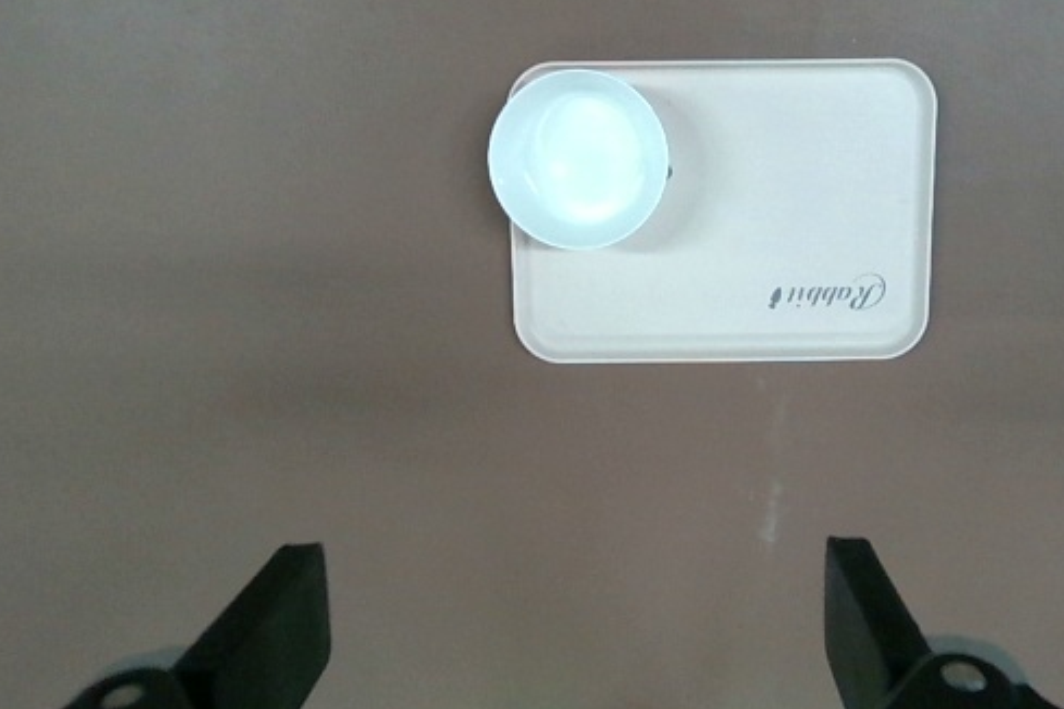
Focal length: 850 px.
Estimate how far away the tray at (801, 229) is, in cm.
62.5
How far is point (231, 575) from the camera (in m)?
0.663
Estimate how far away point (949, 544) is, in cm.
65.7
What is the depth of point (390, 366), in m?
0.636
